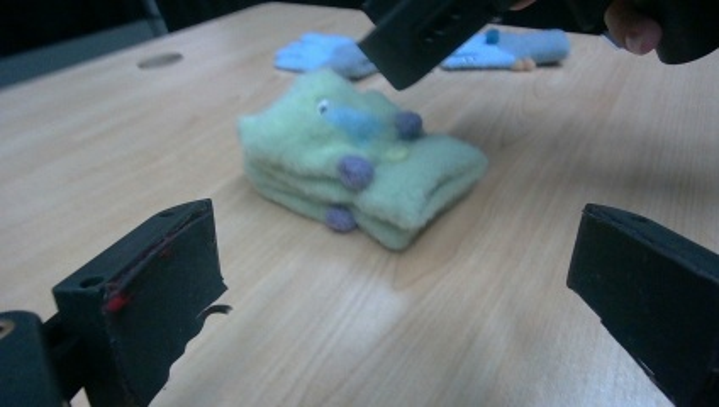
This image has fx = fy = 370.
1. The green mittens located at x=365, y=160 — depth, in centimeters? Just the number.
16.4
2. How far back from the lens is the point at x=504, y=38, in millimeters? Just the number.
344
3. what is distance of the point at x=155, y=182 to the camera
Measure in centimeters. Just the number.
23.0
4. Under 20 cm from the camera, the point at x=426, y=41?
Yes.
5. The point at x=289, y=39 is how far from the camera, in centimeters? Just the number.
43.7
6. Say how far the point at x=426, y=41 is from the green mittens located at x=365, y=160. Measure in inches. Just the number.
2.2
